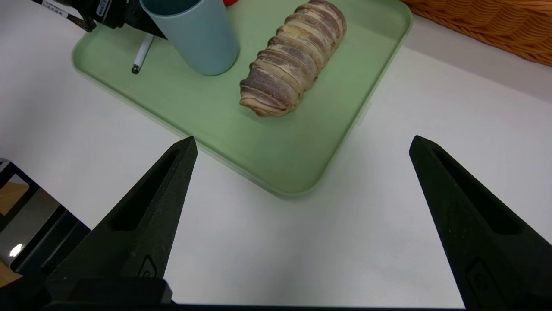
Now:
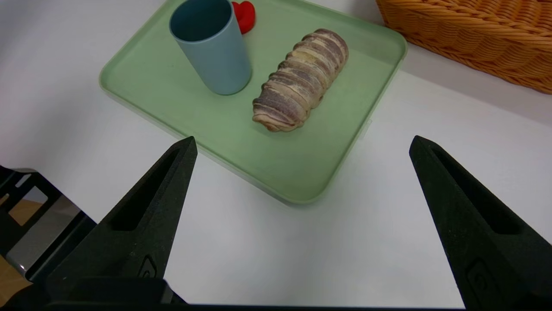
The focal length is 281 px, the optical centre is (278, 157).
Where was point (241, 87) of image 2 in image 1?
[228, 66]
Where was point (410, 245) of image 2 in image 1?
[410, 241]
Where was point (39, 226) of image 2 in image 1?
[22, 216]
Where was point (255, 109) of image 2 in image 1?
[242, 92]
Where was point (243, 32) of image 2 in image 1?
[227, 4]
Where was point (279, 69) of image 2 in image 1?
[269, 46]
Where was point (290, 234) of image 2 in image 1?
[281, 229]
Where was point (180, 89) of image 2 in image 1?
[160, 69]
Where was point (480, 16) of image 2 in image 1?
out of view
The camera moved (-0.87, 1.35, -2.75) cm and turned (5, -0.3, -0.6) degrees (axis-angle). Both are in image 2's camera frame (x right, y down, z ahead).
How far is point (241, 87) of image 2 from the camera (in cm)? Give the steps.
Same point in image 1: (228, 66)
Lens distortion: small
Corrected for the turn = (228, 66) rotated by (-5, 0.3, 0.6) degrees = (231, 92)
Shift in x = 231 - 241 = -10 px
Pixels from centre = 231 - 278 = -47 px
Depth = (focal length * move right - pixels from centre * move ahead) / shift = (281 * (-0.87) - (-47) * (-2.75)) / (-10) = (-244.47 - 129.25) / (-10) = -373.72 / (-10) = 37.4 cm
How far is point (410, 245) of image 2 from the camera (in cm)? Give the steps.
Same point in image 1: (410, 241)
Lens distortion: small
Corrected for the turn = (410, 241) rotated by (-5, 0.3, 0.6) degrees = (415, 270)
Shift in y = 270 - 245 = 25 px
Pixels from centre = 270 - 157 = 113 px
Depth = (focal length * move down - pixels from centre * move ahead) / shift = (281 * 1.35 - 113 * (-2.75)) / 25 = (379.35 - (-310.75)) / 25 = 690.1 / 25 = 27.6 cm
